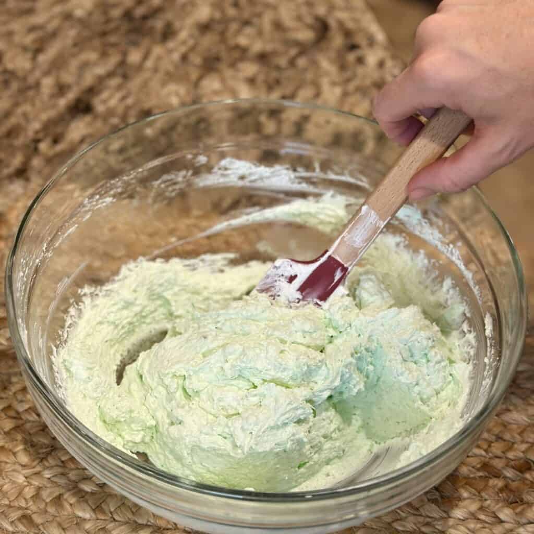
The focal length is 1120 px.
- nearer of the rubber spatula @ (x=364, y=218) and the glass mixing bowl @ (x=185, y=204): rubber spatula
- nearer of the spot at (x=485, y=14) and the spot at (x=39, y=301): spot at (x=485, y=14)
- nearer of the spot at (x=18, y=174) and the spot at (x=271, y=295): spot at (x=271, y=295)
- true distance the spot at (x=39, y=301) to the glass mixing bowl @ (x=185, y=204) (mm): 113
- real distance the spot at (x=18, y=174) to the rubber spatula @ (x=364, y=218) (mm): 227
